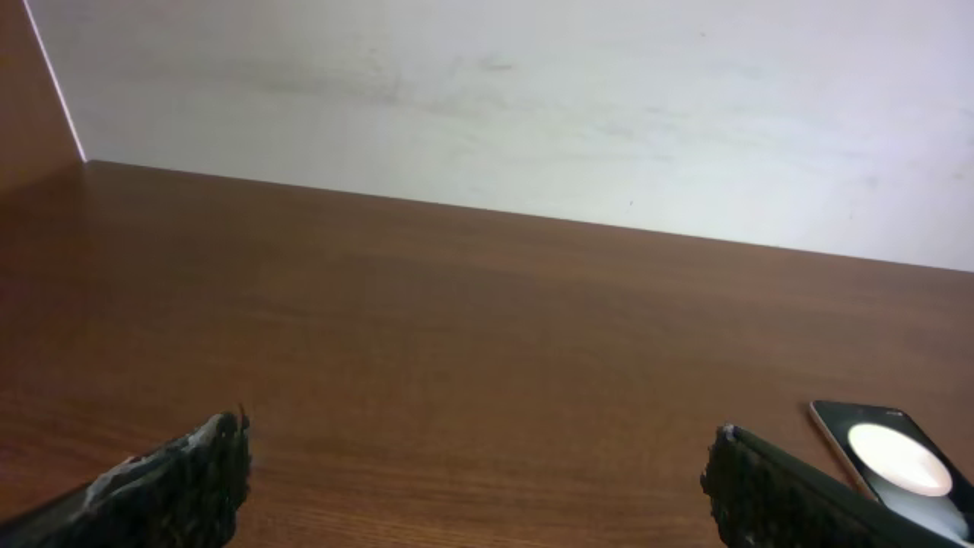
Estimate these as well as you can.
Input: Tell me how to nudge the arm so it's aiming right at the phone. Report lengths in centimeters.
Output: right 26.8, then down 18.0
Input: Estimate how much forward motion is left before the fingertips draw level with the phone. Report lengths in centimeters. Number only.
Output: 15.6
